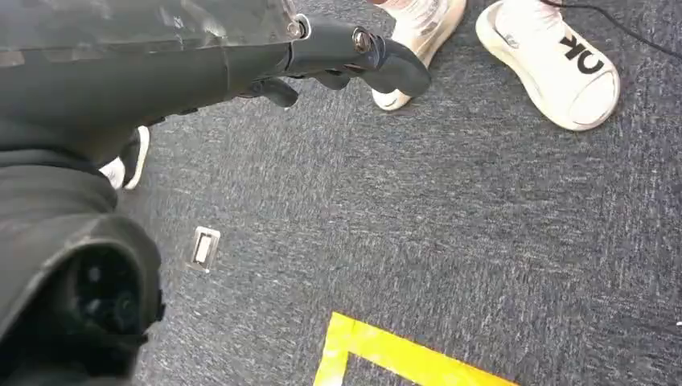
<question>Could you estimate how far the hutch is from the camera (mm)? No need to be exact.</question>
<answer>hutch not found</answer>
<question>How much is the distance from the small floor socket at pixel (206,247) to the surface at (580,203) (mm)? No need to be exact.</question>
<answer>905</answer>
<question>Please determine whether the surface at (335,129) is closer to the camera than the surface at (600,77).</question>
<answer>nope</answer>
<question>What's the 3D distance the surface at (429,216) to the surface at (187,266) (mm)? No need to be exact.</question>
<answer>742</answer>
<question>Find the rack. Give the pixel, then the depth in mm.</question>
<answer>not in view</answer>
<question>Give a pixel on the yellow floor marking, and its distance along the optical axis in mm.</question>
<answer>(386,358), 626 mm</answer>
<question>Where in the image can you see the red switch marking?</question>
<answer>red switch marking not found</answer>
